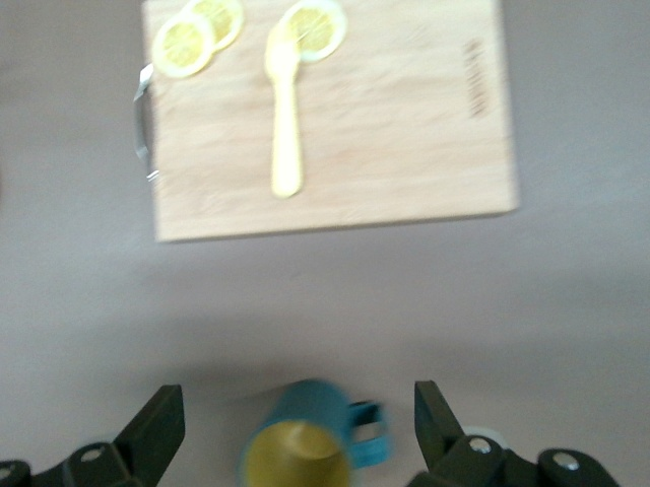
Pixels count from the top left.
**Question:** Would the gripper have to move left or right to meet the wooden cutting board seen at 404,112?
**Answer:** Right for the wooden cutting board seen at 404,112.

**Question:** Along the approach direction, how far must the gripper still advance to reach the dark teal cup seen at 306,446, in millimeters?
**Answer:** 174mm from the fingertips.

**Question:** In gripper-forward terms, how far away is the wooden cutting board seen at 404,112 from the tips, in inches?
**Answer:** Approx. 8.0in.

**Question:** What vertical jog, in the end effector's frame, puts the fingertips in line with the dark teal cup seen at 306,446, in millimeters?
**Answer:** Go 144mm down.

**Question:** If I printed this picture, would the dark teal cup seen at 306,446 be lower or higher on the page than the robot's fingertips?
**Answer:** In the picture, the dark teal cup seen at 306,446 appears lower than the robot's fingertips.

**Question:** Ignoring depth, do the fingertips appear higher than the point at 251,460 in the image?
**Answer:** Yes.

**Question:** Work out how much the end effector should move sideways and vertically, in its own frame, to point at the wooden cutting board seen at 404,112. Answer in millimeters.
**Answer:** Go 81mm right and 155mm up.

